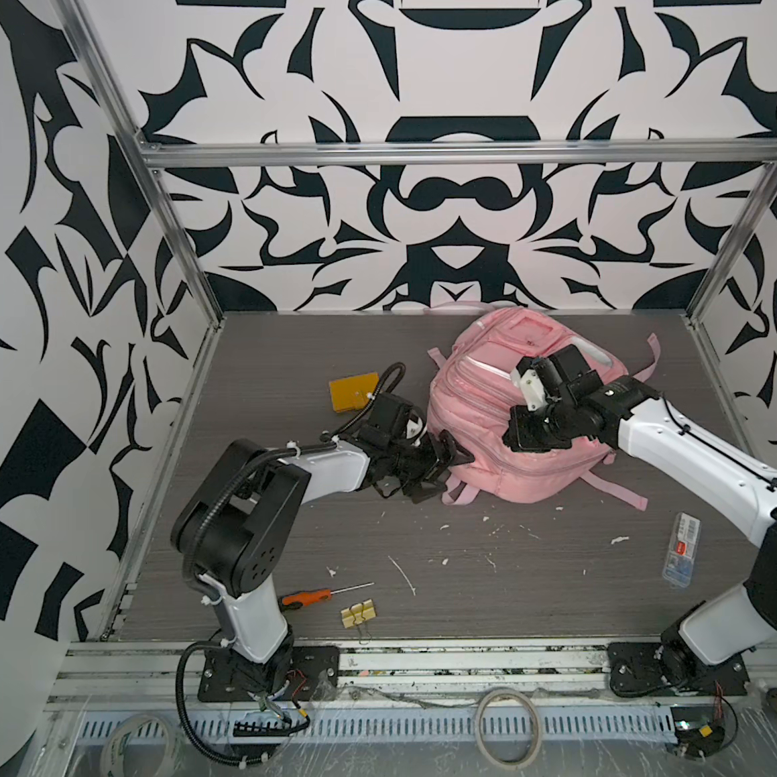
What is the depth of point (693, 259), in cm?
116.9
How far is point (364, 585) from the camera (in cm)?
83.5
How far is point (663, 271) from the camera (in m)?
1.202
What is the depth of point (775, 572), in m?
0.451
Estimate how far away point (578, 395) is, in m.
0.659
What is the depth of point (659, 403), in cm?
58.6
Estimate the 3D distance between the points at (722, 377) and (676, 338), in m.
0.135
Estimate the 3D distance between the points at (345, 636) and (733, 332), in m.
1.014
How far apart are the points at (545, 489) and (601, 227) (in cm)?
59.9
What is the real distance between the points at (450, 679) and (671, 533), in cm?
44.4
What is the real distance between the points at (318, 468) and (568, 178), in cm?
77.7
